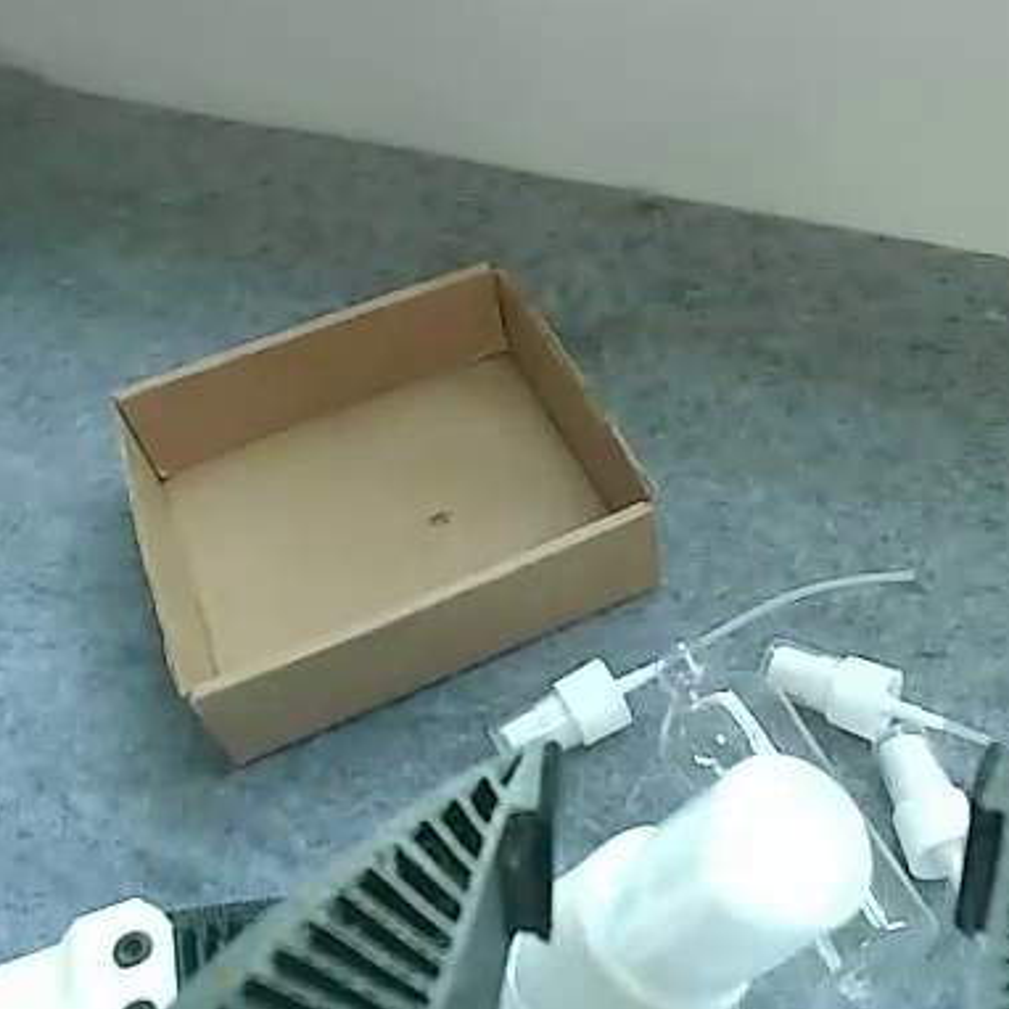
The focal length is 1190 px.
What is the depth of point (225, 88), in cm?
63.8
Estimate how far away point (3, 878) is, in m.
0.361
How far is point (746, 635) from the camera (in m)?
0.396
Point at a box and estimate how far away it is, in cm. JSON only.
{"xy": [429, 637], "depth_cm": 37.3}
